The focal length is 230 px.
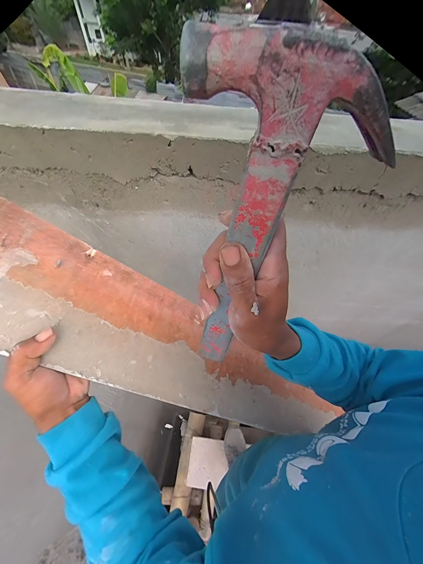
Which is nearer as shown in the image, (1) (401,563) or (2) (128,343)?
(1) (401,563)

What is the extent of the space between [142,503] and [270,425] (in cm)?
25.0

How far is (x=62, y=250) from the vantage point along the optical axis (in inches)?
11.33

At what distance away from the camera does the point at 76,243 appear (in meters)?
0.301

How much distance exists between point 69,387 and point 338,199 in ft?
1.649

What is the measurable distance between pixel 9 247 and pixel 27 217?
42mm

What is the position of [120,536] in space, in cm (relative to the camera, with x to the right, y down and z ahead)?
(-9.8, 27.4, 24.9)

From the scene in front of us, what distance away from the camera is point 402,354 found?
0.283m

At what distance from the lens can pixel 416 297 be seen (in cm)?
66.8

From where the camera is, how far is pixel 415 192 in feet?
1.308

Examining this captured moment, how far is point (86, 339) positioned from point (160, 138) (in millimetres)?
304

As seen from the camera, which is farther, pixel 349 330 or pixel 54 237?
pixel 349 330

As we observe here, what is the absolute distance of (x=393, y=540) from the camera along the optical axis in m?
0.136

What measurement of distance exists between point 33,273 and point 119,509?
284 mm

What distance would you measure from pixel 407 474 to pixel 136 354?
11.23 inches

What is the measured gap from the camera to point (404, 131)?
386mm

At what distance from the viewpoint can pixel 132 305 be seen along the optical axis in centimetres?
32.9

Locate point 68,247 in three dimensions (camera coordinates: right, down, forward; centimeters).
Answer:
(-18.2, -4.3, 29.3)

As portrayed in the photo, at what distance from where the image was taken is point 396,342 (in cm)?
86.5

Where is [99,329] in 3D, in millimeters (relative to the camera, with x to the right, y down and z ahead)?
(-142, 61, 293)

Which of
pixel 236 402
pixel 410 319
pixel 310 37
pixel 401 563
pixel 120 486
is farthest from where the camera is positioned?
pixel 410 319

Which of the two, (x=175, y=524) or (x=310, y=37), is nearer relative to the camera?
(x=310, y=37)

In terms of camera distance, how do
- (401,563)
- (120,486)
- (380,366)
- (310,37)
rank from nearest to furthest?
(310,37)
(401,563)
(120,486)
(380,366)
